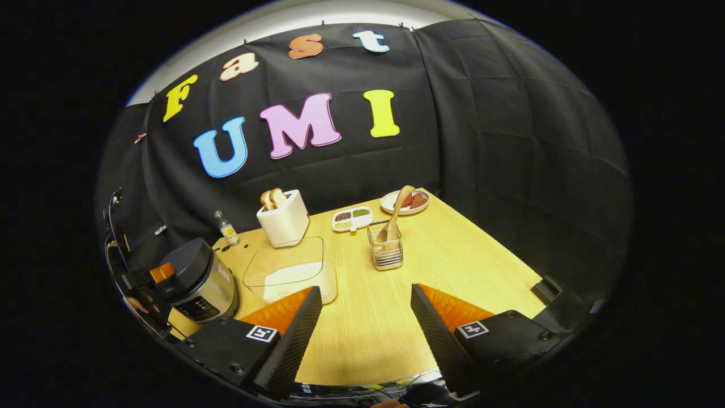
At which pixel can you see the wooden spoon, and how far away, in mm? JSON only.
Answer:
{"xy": [394, 215], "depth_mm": 458}

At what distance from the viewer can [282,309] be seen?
96 millimetres

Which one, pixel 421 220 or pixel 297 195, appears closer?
pixel 421 220

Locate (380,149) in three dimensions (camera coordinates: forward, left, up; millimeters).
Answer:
(919, -89, 353)

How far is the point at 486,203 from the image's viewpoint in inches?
35.14

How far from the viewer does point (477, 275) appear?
0.337m

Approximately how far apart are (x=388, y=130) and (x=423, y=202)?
0.503 meters

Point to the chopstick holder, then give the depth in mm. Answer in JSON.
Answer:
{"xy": [386, 253], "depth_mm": 415}

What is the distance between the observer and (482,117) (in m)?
0.701

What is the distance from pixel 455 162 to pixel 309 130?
2.803 ft

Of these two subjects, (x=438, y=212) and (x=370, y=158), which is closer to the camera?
(x=438, y=212)

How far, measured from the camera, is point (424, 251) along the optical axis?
0.469 m

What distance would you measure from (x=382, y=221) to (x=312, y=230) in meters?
0.342

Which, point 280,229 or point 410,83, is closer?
point 280,229

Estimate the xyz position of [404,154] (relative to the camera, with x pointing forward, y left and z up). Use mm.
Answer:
(967, -224, 345)

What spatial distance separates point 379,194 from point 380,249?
2.081 feet

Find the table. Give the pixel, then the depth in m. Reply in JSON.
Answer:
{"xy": [453, 254], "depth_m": 0.425}

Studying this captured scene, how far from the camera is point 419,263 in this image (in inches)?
16.90

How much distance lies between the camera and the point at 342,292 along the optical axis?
38.7 cm

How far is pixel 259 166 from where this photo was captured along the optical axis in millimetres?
760
